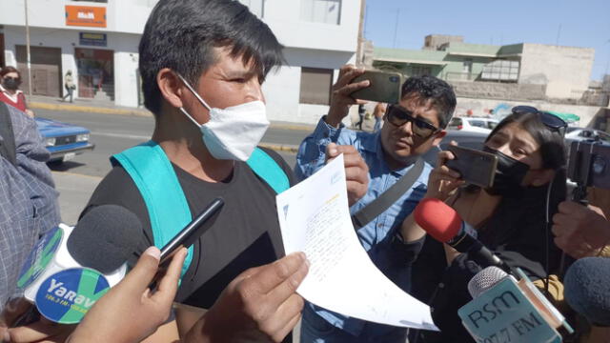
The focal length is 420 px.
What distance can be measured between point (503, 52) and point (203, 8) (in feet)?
140

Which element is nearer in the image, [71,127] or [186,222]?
[186,222]

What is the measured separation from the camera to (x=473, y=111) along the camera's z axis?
87.0 feet

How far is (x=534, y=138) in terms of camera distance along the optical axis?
1.83 metres

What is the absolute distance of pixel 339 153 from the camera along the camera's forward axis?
1363mm

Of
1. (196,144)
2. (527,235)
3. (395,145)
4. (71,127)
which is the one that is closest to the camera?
(196,144)

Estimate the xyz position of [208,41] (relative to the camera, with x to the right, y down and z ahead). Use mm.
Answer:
(-313, -421, 1352)

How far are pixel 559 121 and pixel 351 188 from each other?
1.10 meters

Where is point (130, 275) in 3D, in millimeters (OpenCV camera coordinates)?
(-345, 206, 823)

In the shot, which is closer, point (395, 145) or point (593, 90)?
point (395, 145)

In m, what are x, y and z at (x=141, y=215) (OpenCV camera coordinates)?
(-0.45, 0.12, 1.16)

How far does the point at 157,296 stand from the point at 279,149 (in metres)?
11.3

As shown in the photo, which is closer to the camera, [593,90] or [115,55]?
[115,55]

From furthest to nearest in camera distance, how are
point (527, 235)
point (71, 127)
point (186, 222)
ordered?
point (71, 127)
point (527, 235)
point (186, 222)

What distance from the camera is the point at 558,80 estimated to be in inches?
1337

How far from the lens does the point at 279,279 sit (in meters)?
0.92

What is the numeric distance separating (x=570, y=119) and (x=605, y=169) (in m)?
25.9

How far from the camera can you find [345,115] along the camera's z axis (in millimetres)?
2062

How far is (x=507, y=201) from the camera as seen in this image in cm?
188

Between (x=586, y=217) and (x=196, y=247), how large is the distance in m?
1.22

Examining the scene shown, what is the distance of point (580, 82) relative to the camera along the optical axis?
112 feet

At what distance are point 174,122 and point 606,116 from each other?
3201cm

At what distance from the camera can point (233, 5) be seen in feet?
4.61
